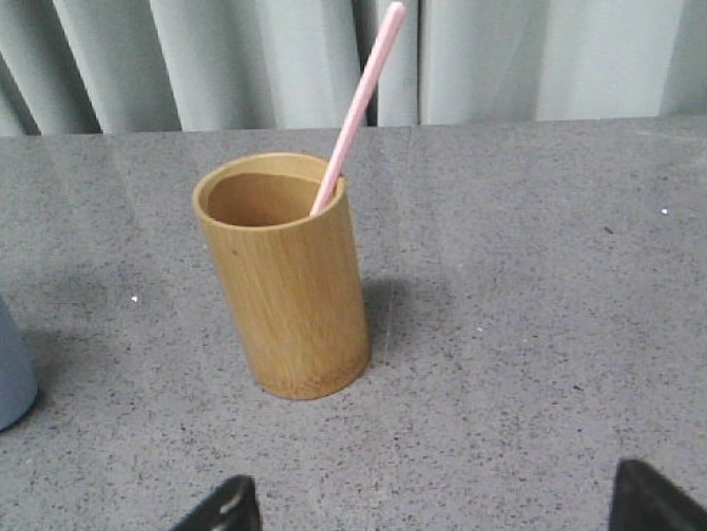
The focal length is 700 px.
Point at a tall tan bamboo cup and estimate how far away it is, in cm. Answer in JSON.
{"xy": [286, 264], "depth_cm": 36.6}
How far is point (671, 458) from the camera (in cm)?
39.6
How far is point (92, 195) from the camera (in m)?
0.63
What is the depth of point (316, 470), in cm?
40.1
